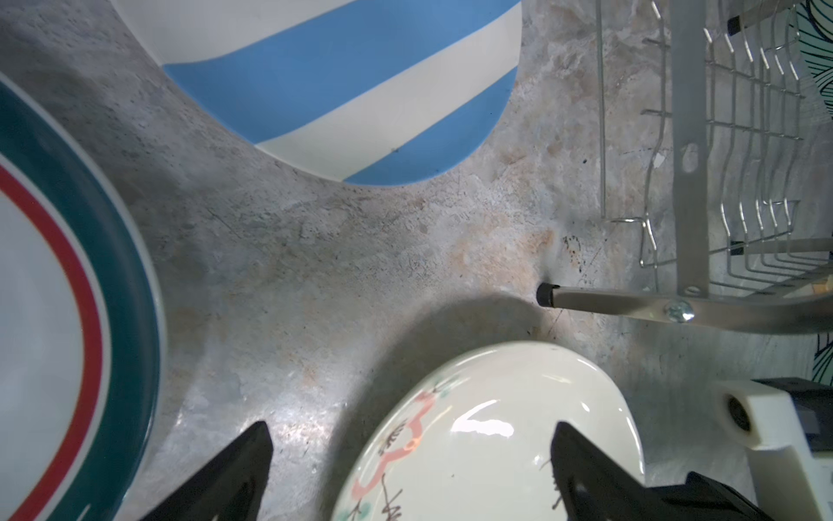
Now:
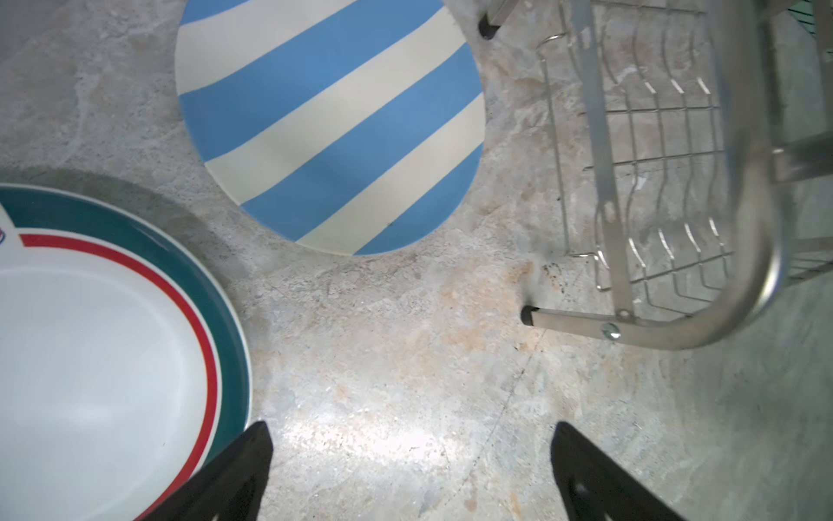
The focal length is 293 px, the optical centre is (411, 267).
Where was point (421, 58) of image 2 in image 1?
out of view
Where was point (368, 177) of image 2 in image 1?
[369, 78]
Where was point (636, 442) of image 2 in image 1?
hidden
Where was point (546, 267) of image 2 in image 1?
[566, 239]
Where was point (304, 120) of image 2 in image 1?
out of view
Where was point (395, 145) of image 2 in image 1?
[409, 44]
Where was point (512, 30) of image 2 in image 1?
out of view
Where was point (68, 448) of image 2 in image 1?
out of view
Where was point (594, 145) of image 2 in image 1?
[680, 67]
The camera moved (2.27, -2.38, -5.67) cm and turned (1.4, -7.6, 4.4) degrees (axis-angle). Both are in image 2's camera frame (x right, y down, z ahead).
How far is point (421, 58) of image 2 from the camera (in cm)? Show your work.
In image 1: out of view, so can't triangulate
Estimated depth ≈ 22.1 cm
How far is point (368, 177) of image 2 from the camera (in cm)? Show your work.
In image 1: (369, 78)
Lens distortion: small, but non-square pixels can throw off triangulation
Estimated depth ≈ 20.6 cm
